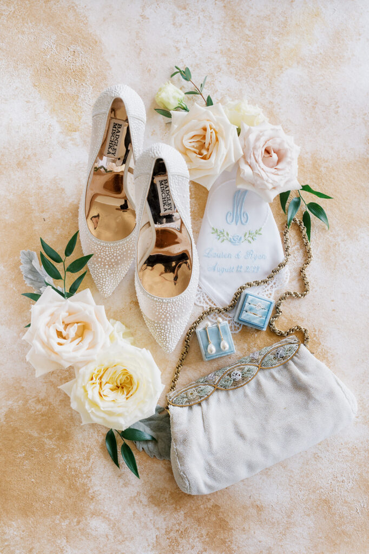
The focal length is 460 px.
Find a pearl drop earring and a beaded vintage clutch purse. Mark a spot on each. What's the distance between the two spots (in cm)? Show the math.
Pearl drop earring: pixel (223, 342), depth: about 53.6 cm
Beaded vintage clutch purse: pixel (253, 407), depth: about 52.6 cm
Offset in the image plane: about 8.0 cm
Depth offset = 53.6 - 52.6 = 1.0 cm
Straight-line distance = sqrt(offset in the image plane^2 + depth offset^2) = sqrt(8.0^2 + 1.0^2) = 8.1 cm
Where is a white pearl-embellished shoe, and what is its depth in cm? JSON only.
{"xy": [112, 186], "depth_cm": 52.3}
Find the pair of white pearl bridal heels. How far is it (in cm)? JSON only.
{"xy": [138, 215], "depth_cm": 49.0}
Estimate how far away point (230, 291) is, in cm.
55.7
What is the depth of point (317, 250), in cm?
57.8
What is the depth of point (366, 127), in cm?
59.0
